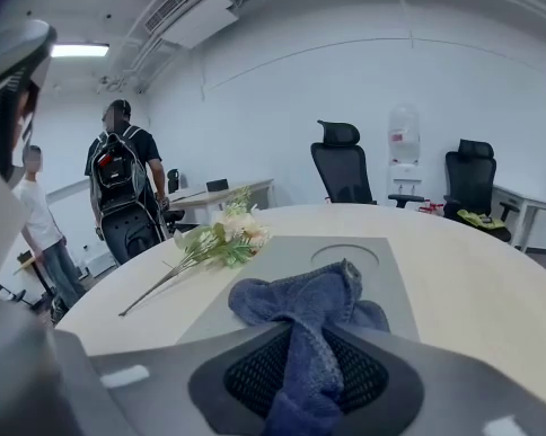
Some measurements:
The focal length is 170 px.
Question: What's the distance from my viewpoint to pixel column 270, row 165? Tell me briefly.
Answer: It's about 205.3cm away.

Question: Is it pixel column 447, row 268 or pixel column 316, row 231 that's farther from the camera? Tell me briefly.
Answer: Probably pixel column 316, row 231.

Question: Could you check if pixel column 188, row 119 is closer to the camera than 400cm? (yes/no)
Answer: Yes

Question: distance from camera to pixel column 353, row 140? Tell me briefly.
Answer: The camera is 100.1cm from pixel column 353, row 140.

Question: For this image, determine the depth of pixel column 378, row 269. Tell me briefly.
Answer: Estimated at 15.8cm.

